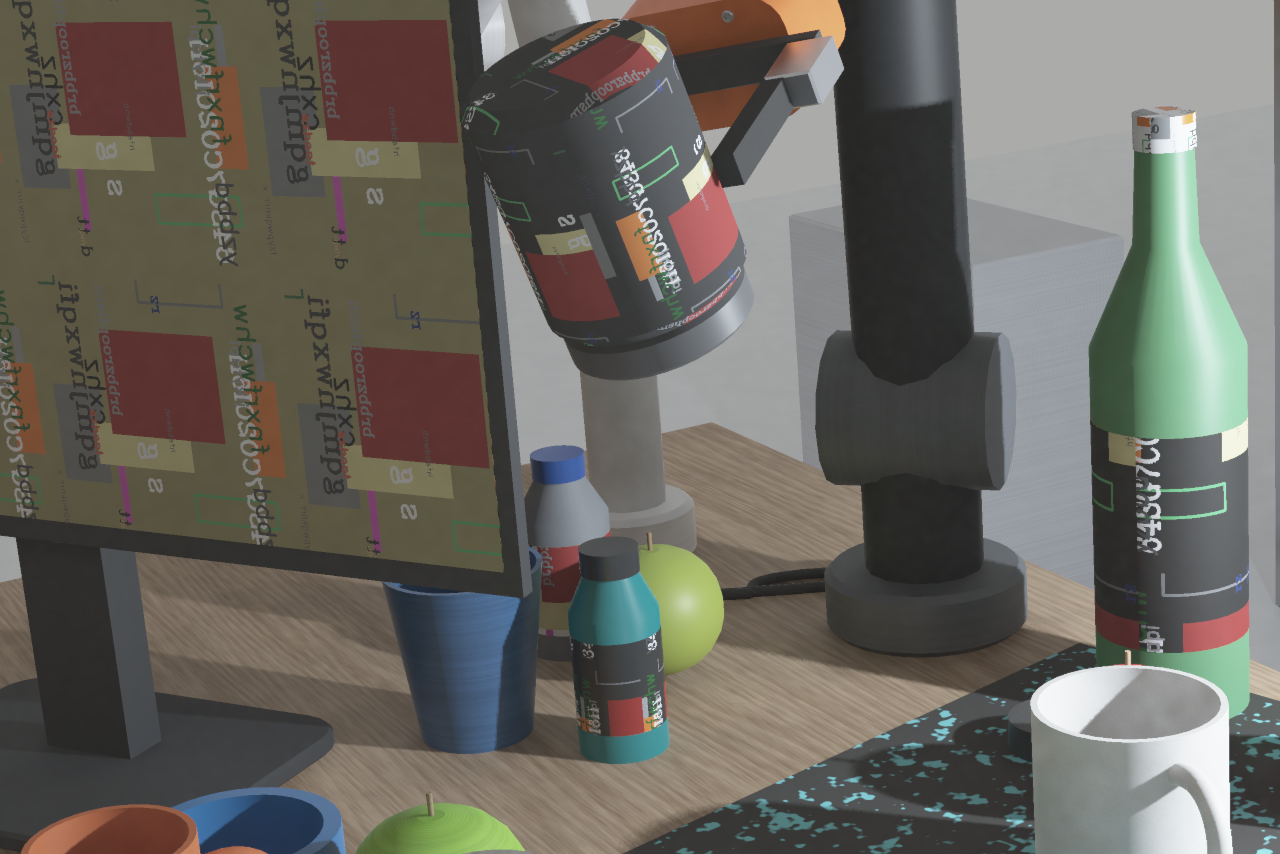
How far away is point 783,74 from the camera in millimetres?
933

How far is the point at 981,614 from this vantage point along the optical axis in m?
1.347

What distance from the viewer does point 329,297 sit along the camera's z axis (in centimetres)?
111.7

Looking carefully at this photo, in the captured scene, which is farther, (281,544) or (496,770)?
(496,770)

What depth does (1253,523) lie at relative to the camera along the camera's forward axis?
3711mm

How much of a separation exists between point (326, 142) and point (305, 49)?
41mm

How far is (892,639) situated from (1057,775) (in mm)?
305

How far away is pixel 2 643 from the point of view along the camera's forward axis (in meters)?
1.481

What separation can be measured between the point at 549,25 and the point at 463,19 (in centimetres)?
46.0

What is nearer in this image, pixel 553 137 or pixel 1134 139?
pixel 553 137

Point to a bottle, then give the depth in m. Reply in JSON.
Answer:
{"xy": [1170, 436], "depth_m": 1.196}

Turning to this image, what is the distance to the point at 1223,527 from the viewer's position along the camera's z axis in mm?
1214

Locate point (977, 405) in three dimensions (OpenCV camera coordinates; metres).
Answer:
(0.177, -0.011, 1.312)

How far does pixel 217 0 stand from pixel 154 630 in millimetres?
502

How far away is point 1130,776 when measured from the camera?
103.0 centimetres

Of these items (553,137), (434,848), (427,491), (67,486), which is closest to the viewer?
(553,137)

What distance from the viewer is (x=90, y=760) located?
50.31 inches

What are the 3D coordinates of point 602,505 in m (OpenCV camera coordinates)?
(-0.021, 0.043, 1.382)

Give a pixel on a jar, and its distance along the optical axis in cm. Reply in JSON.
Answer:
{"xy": [611, 198], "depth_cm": 86.6}
